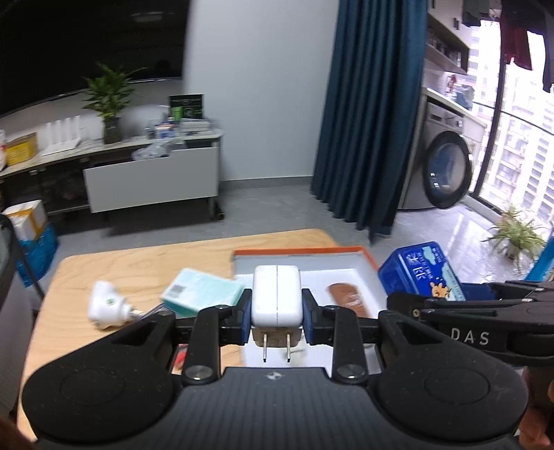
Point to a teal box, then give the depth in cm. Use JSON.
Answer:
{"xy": [201, 293], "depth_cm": 28.5}

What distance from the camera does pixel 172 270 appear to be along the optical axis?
0.352 m

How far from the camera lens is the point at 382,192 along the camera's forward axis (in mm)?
1006

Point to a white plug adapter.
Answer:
[276,296]

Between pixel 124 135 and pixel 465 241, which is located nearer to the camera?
pixel 124 135

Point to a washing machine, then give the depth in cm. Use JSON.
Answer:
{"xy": [447, 170], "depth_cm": 115.6}

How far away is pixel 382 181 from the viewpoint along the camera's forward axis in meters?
1.006

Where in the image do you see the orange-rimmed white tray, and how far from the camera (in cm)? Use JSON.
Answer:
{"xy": [305, 258], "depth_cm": 35.6}

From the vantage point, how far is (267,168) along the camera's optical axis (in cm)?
142.4

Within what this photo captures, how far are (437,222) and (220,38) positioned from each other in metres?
1.683

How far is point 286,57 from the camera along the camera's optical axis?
1080mm

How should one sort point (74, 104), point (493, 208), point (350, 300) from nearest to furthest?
point (350, 300)
point (74, 104)
point (493, 208)

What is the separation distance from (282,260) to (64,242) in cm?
107.3

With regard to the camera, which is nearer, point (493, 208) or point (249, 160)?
point (249, 160)

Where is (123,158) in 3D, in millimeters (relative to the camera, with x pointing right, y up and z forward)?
(-585, 314, 816)

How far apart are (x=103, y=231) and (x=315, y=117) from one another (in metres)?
1.239

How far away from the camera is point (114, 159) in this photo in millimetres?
804

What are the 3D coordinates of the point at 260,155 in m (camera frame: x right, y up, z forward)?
(-0.093, 0.470, 1.363)

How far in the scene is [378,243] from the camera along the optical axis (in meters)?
1.174

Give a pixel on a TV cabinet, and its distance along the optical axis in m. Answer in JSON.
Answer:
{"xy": [152, 183], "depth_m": 0.838}

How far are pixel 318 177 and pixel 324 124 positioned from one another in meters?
0.299

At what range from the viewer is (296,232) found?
467 mm

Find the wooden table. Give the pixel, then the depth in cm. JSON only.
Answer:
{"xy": [139, 270], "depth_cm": 34.3}
